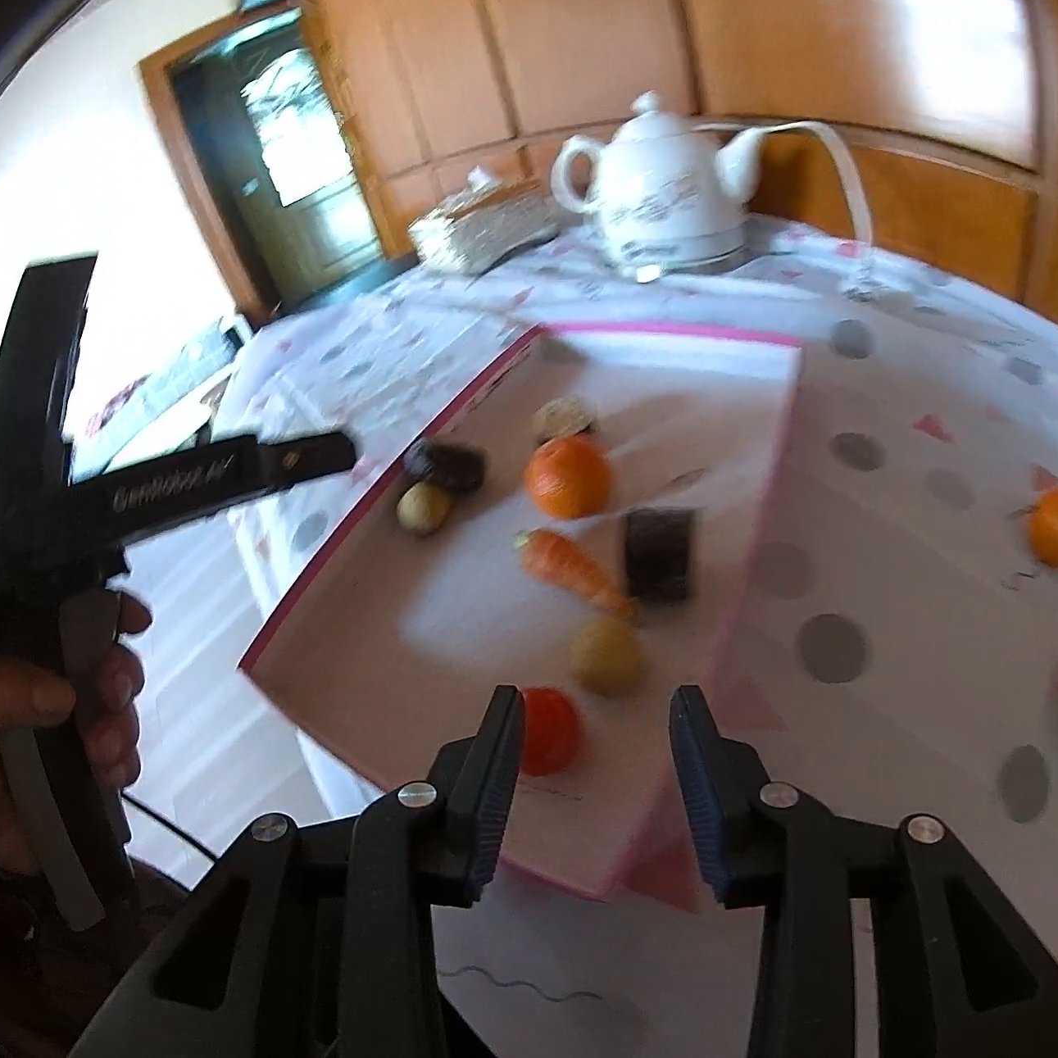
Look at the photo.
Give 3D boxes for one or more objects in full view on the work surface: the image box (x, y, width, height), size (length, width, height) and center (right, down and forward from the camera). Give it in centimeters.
1. small orange fruit: [524, 435, 88, 85], [3.8, 2.5, 3.5], [1.9, -1.8, 22.9] cm

